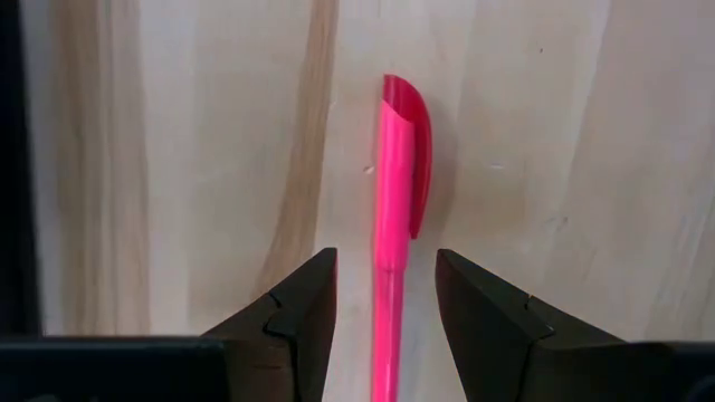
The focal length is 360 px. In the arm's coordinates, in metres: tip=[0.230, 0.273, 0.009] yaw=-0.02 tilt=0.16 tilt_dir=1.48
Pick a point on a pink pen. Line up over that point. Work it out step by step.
Pink pen: at (398, 191)
Where the gripper would land: (389, 253)
Offset right in the picture ~ 0.003 m
Offset up in the picture ~ 0.021 m
Picture right, in the arm's axes = (cos(yaw), sin(yaw)) = (cos(-0.02), sin(-0.02)) = (1.000, -0.020)
Picture up, in the arm's axes = (-sin(yaw), cos(yaw)) = (0.020, 1.000)
Move = offset right * picture right + offset up * picture up = 0.003 * (1.000, -0.020) + 0.021 * (0.020, 1.000) = (0.003, 0.021) m
Goal = tip + move = (0.230, 0.273) + (0.003, 0.021) = (0.233, 0.294) m
Distance to move = sqrt(0.003**2 + 0.021**2) = 0.021 m
Already lined up (within 0.02 m)? 0.021 >= 0.02, so no
